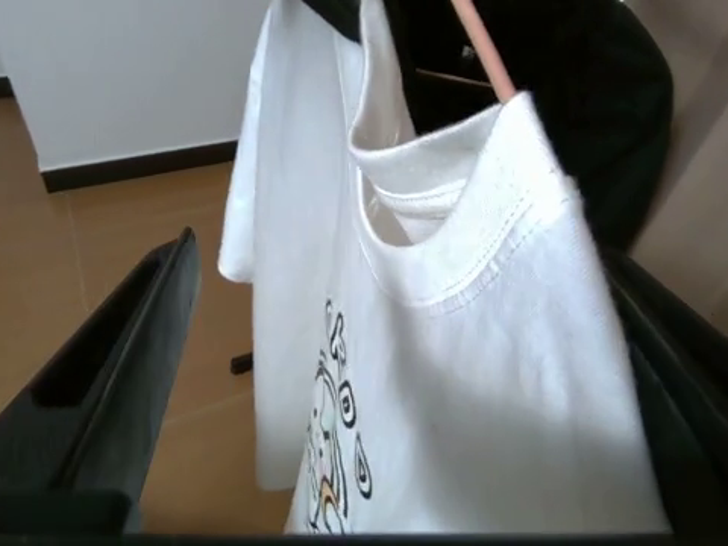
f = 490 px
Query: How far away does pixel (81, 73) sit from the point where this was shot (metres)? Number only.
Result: 1.6
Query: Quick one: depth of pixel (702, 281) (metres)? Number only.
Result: 0.6
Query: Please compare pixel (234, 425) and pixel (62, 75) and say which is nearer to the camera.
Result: pixel (234, 425)
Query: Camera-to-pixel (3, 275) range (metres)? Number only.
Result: 1.4
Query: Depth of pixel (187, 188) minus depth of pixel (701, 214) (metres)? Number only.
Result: 1.4
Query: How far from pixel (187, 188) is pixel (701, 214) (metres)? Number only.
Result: 1.8
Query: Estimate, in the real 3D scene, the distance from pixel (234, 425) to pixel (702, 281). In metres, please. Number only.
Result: 1.1
